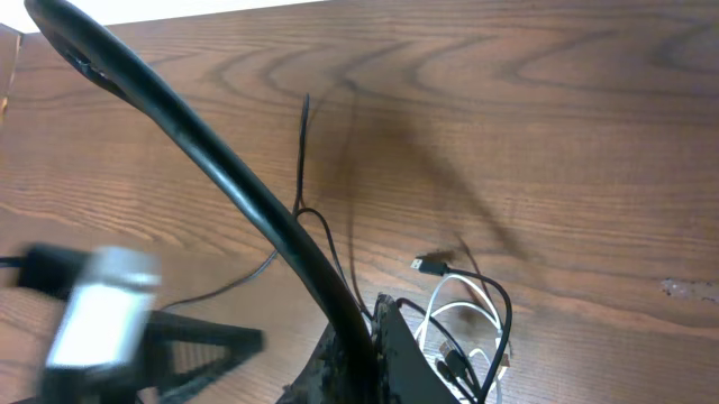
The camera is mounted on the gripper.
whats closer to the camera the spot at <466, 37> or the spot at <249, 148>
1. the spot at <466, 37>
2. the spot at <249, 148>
1.
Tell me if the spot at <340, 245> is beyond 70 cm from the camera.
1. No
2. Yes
1.
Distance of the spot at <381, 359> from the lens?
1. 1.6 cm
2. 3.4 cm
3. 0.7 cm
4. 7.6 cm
4.
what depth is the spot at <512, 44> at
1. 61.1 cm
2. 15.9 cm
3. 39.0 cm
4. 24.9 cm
3.
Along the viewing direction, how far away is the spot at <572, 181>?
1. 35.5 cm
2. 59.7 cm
1.
